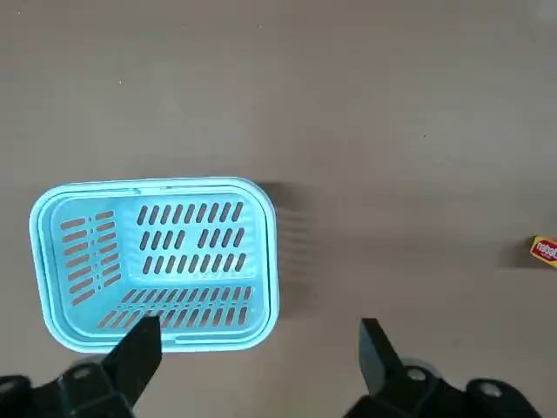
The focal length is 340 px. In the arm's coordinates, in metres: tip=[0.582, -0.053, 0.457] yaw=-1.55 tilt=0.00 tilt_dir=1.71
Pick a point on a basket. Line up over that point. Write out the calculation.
Basket: at (53, 262)
Spot straight below the gripper: (280, 209)
Offset right in the image: about -0.309 m
Offset up in the image: about -0.053 m
Image right, in the arm's axes = (cos(yaw), sin(yaw)) = (cos(-1.55), sin(-1.55)) = (0.021, -1.000)
Image up, in the arm's axes = (-sin(yaw), cos(yaw)) = (1.000, 0.021)
Move = offset right * image right + offset up * image up = -0.309 * (0.021, -1.000) + (-0.053) * (1.000, 0.021) = (-0.059, 0.308) m
Goal = tip + move = (0.582, -0.053) + (-0.059, 0.308) = (0.523, 0.255) m
Length of the move = sqrt((-0.059)^2 + 0.308^2) = 0.314 m
Lined up already (within 0.02 m)? 0.314 >= 0.02, so no
